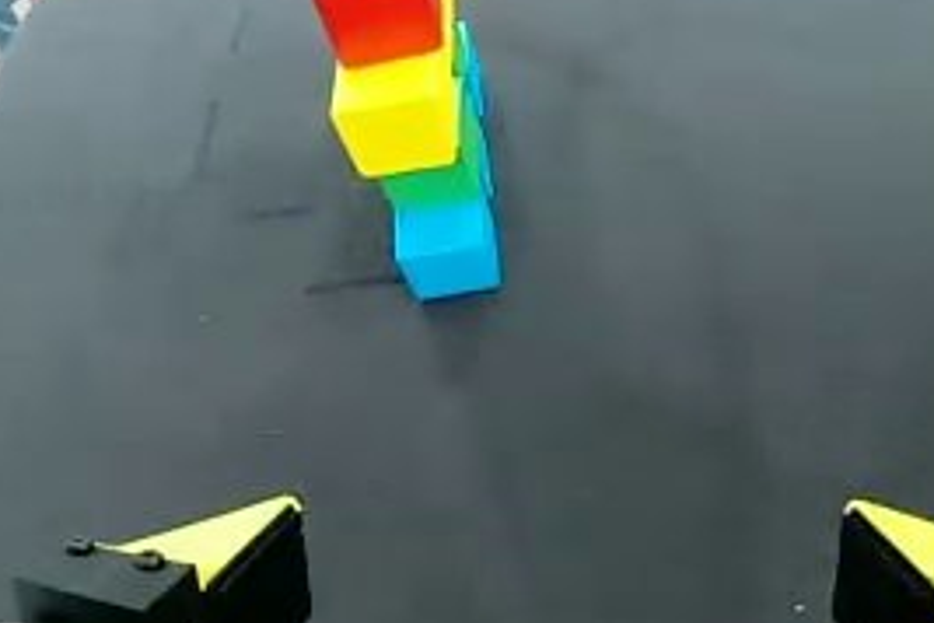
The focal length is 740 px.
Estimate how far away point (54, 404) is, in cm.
25.5
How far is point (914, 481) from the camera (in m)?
0.209
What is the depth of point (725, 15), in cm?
32.4
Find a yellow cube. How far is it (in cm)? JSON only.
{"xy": [400, 106], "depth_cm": 19.6}
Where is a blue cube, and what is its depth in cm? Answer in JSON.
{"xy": [446, 243], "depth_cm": 24.0}
